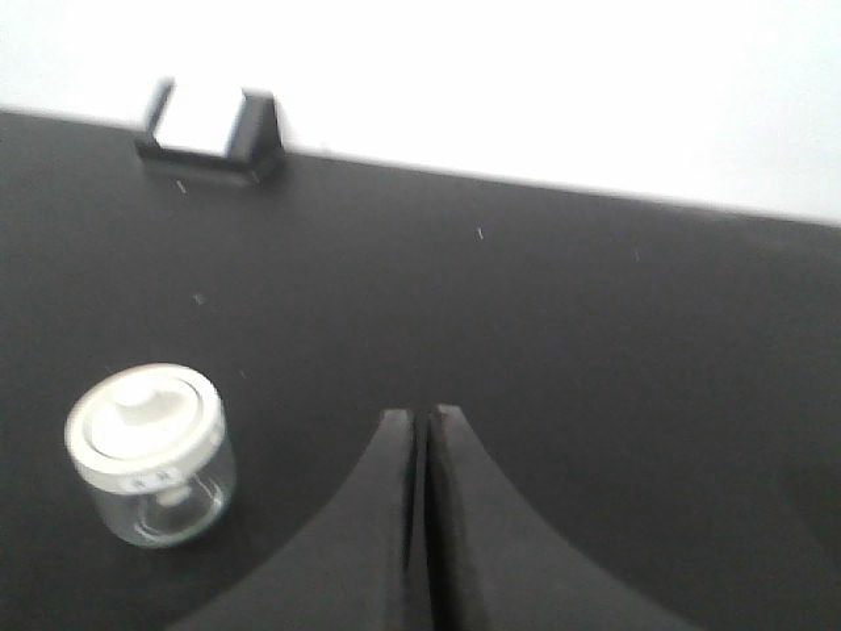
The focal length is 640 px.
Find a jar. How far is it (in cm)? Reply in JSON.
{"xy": [149, 454], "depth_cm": 34.3}
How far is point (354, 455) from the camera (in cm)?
44.1
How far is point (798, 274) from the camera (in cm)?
61.8
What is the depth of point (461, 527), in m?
0.079
